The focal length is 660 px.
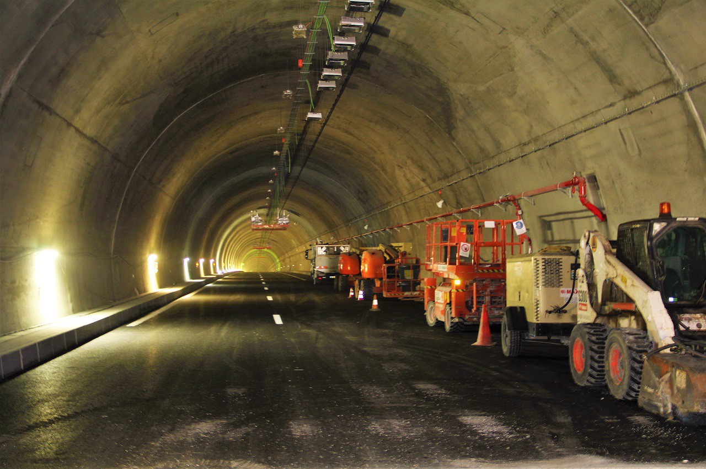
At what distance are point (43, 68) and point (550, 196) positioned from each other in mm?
10988

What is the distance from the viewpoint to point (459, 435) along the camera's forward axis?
19.8ft

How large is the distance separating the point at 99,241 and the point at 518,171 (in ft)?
36.9

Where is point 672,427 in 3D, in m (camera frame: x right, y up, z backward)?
(3.09, -1.87, -6.36)

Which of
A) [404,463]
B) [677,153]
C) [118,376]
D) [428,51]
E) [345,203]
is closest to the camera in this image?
[404,463]

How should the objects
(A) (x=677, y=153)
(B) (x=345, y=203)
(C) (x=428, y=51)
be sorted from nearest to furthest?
1. (A) (x=677, y=153)
2. (C) (x=428, y=51)
3. (B) (x=345, y=203)

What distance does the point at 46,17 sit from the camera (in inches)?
360

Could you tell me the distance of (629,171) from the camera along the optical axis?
480 inches

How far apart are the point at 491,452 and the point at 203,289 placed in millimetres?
28419

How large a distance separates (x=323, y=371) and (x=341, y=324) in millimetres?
6600

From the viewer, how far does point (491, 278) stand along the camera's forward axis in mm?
14047

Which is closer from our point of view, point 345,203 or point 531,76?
point 531,76

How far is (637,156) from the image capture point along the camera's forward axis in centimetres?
1180

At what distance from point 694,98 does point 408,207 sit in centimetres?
1763

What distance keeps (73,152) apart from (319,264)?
24.6 metres

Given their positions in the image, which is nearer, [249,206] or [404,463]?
[404,463]

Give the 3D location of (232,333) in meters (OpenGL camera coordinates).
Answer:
(-2.55, -2.09, -13.92)

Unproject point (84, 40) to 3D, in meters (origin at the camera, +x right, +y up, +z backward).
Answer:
(-4.28, 3.10, -10.49)

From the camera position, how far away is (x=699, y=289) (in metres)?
7.29

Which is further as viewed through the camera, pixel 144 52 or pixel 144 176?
pixel 144 176

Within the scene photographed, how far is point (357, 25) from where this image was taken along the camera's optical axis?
1399 centimetres

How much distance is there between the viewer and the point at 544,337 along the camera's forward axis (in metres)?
10.8

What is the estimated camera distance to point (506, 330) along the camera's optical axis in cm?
1090
